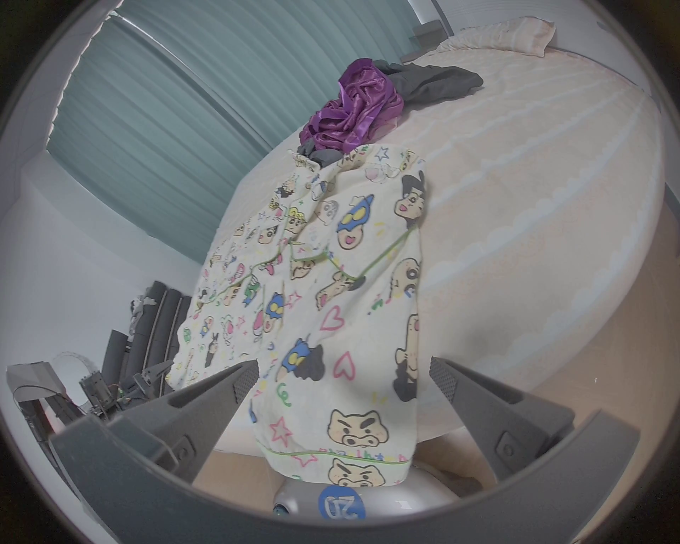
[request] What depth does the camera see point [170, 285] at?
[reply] Looks like 1.509 m.
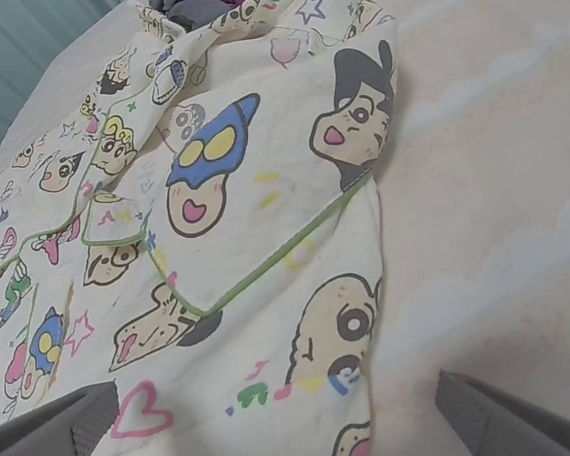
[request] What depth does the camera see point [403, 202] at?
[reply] Looks like 0.118 m.
